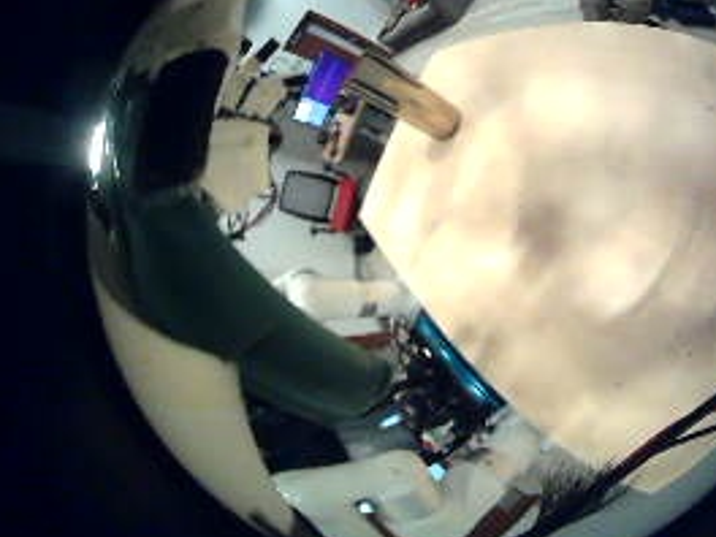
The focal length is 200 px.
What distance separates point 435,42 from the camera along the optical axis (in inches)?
60.09

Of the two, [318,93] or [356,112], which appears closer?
[356,112]

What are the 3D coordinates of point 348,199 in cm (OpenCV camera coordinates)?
(-10.5, -58.1, 176.6)

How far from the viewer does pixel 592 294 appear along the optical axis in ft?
0.497

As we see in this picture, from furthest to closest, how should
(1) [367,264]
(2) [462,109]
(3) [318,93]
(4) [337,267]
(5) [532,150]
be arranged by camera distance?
1. (4) [337,267]
2. (1) [367,264]
3. (3) [318,93]
4. (2) [462,109]
5. (5) [532,150]

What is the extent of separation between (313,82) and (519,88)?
201.5 cm

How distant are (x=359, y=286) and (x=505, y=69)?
2.147 feet

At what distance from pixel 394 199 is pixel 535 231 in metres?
0.463

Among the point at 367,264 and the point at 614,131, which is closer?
the point at 614,131

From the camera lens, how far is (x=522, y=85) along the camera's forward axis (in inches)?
8.00

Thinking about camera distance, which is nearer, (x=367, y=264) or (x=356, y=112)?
(x=356, y=112)

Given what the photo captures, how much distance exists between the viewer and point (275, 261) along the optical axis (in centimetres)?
238.8

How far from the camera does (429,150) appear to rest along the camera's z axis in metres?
0.476

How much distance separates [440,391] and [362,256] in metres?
2.066

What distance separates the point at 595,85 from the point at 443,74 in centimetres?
51.8

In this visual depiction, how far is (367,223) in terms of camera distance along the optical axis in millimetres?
792

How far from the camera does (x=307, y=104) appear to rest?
1.790m

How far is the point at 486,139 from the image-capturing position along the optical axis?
302mm

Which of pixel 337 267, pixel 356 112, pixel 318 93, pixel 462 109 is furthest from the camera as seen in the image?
pixel 337 267

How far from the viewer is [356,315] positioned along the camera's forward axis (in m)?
0.533

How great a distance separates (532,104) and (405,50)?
159.11 inches

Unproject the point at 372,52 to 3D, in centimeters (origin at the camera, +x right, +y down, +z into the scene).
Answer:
(-2.2, -39.1, 26.0)

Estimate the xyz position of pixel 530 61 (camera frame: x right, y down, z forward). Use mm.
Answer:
(315, -440, 168)
